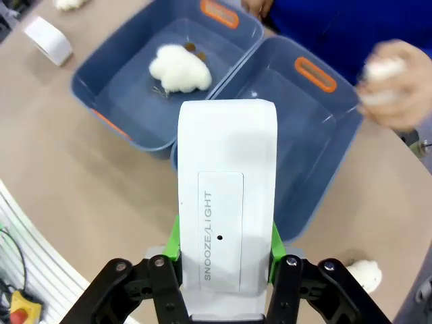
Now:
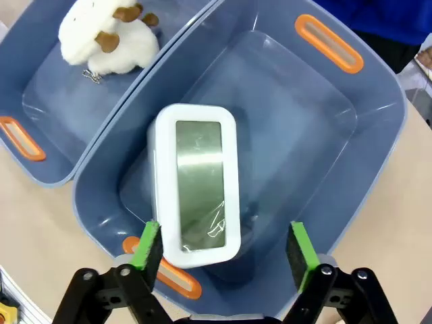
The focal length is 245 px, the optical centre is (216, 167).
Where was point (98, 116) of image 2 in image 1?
[166, 118]
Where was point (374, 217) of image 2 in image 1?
[356, 189]
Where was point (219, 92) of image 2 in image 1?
hidden
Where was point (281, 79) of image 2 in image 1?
[286, 99]
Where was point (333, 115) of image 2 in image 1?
[320, 120]
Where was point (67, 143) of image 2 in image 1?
[140, 136]
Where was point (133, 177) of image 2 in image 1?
hidden
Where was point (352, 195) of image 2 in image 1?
[336, 159]
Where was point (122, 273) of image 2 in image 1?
on the gripper
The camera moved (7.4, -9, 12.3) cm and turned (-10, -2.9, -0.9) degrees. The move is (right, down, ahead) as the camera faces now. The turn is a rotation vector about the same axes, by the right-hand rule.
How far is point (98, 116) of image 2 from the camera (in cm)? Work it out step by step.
Match in image 1: (166, 118)
Lens distortion: too large to triangulate
Depth by eye ~ 25.5 cm
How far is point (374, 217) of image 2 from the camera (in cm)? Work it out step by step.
Match in image 1: (356, 189)
Lens distortion: too large to triangulate
Depth by eye ~ 27.2 cm
